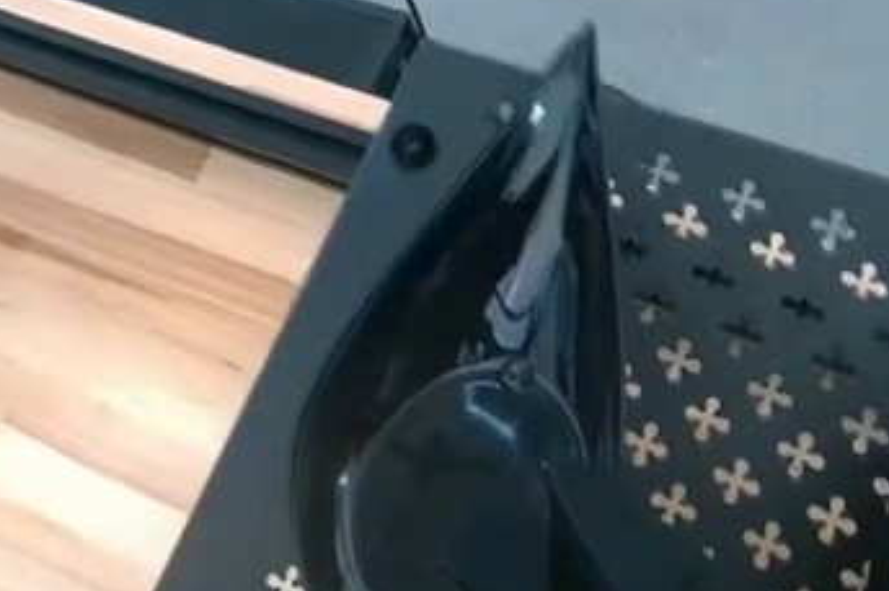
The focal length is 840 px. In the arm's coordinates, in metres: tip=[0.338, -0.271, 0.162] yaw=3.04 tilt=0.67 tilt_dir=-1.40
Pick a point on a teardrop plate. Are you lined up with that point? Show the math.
Teardrop plate: at (463, 396)
Going straight down, the gripper lands at: (610, 551)
Gap right in the image ≈ -0.017 m
Gap up in the image ≈ 0.018 m
Image right, in the arm's axes = (cos(yaw), sin(yaw)) = (cos(3.04), sin(3.04)) = (-0.995, 0.101)
Image up, in the arm's axes = (-sin(yaw), cos(yaw)) = (-0.101, -0.995)
Move = gap right × image right + gap up × image up = -0.017 × (-0.995, 0.101) + 0.018 × (-0.101, -0.995) = (0.015, -0.020) m
Goal = tip + move = (0.338, -0.271) + (0.015, -0.020) = (0.353, -0.291) m
Distance to move = √(0.015² + (-0.020)²) = 0.025 m
Lined up (within 0.02 m)? 0.025 ≥ 0.02, so no
